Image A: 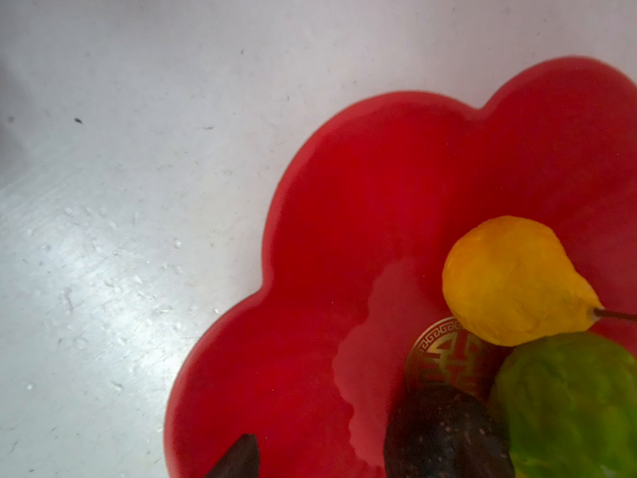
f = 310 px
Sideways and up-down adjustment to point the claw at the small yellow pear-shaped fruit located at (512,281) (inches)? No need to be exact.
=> right by 2 in, up by 1 in
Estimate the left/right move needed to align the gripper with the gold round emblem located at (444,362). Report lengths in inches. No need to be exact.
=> right by 2 in
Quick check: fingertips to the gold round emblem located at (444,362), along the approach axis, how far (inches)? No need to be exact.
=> 3 in
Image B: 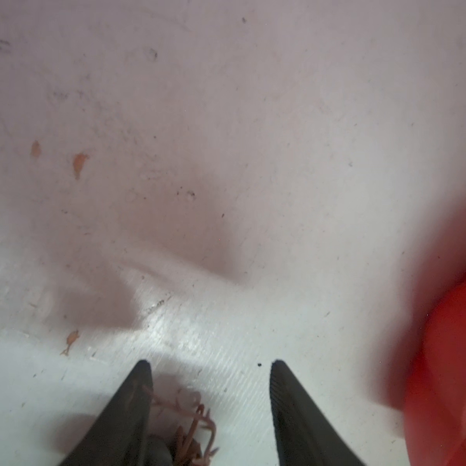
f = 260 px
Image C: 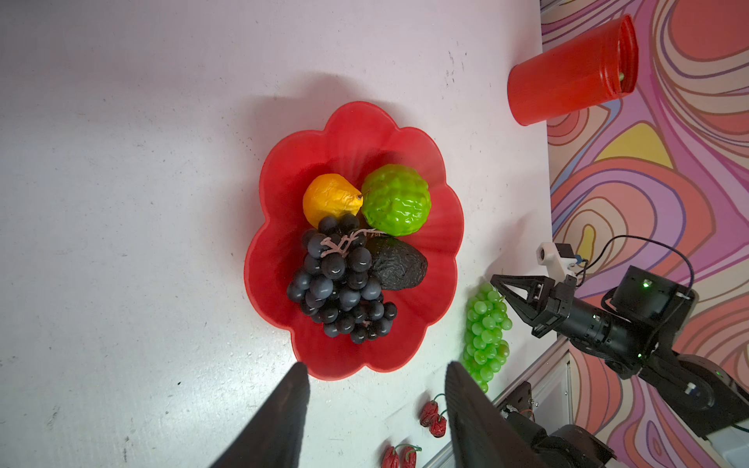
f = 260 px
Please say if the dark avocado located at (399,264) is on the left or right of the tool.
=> right
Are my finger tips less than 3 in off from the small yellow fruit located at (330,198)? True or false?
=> false
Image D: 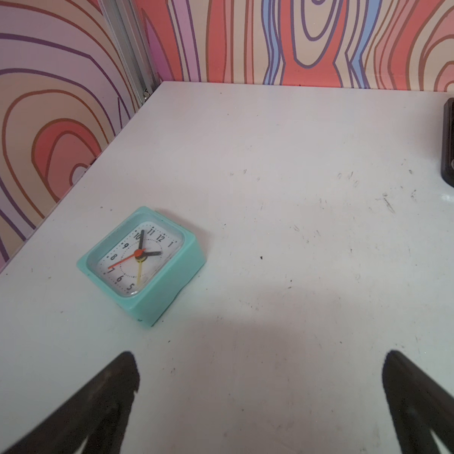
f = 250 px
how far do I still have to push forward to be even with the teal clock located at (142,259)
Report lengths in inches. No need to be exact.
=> 3 in
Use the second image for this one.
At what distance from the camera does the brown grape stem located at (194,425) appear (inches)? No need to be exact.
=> 5 in
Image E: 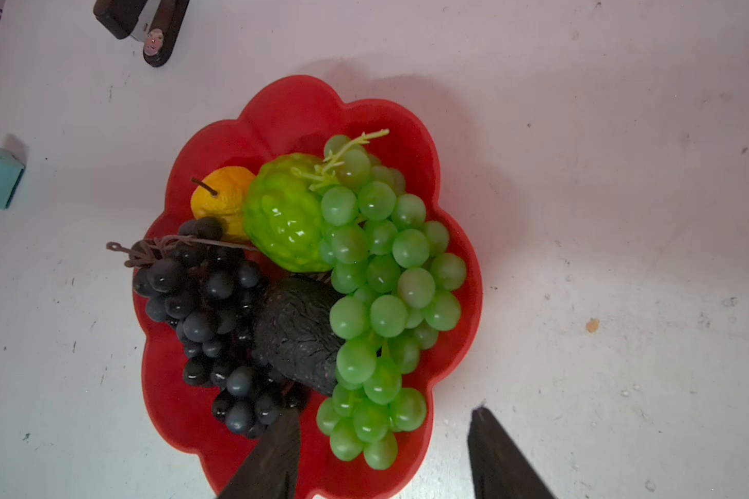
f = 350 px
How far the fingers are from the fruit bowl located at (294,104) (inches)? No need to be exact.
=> 8 in
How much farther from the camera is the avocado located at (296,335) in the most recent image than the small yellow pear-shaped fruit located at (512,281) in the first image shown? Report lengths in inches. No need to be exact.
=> 3 in
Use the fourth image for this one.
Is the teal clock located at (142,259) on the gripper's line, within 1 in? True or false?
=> false
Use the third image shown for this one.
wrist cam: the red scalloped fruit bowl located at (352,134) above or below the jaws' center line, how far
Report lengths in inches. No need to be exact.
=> up by 2 in
